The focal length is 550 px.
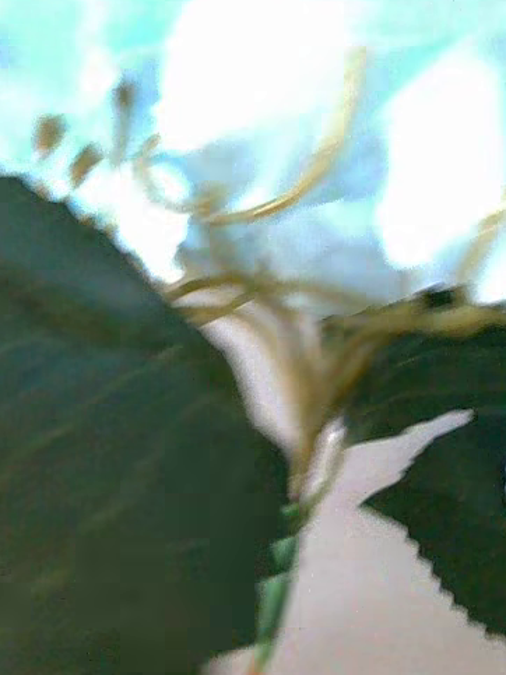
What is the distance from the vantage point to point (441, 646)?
136 millimetres

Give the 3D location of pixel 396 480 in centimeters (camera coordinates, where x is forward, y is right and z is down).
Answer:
(13.9, 3.7, 3.7)

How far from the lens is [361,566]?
0.14m

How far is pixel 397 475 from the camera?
0.14 m

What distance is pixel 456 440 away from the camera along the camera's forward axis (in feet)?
0.44

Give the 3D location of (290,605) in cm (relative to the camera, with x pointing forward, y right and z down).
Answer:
(13.5, 0.9, 6.8)

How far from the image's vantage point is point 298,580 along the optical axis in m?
0.14

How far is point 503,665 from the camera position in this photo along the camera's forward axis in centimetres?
13.6

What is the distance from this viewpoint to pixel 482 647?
13.6 cm

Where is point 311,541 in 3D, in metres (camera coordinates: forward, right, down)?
(0.137, 0.015, 0.052)

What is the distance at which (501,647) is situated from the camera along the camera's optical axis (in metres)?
0.14

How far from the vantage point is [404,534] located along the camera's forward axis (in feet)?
0.46
